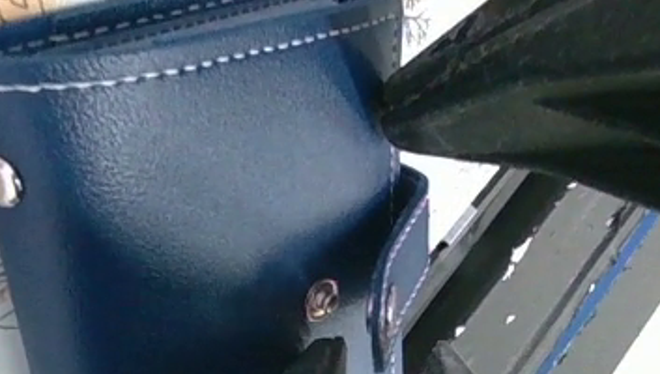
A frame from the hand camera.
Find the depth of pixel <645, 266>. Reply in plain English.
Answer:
Depth: 30.3 cm.
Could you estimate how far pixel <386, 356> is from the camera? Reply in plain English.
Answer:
I'd estimate 16.1 cm.
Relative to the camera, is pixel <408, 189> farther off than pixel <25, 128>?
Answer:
yes
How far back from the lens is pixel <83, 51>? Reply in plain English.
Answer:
That's 11.2 cm.
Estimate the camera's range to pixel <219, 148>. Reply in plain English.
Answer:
Maybe 12.0 cm.
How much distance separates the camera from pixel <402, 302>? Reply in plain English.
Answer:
Looks like 16.2 cm.
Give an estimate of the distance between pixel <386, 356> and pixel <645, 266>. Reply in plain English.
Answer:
Just about 18.0 cm.
